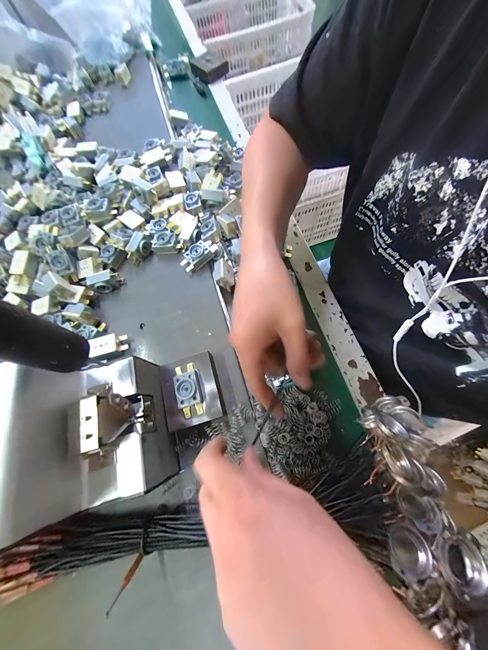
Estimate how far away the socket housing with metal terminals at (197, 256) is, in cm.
37.0
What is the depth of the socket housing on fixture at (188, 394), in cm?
28.0
